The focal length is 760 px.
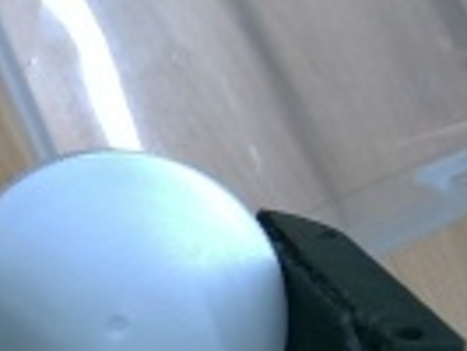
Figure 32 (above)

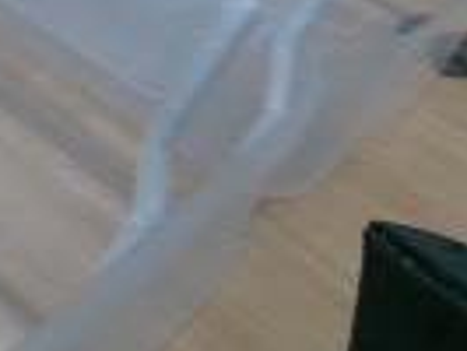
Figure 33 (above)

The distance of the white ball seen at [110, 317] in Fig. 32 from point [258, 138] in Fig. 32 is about 210 millimetres.
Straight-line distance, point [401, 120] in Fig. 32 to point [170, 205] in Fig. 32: 231 millimetres.
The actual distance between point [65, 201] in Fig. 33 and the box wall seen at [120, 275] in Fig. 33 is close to 135 millimetres.
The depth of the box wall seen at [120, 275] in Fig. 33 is 174 millimetres.
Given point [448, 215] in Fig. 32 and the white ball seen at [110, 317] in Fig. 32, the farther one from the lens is point [448, 215] in Fig. 32.
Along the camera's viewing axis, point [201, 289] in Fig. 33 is 289 millimetres out.
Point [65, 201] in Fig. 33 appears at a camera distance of 302 millimetres.
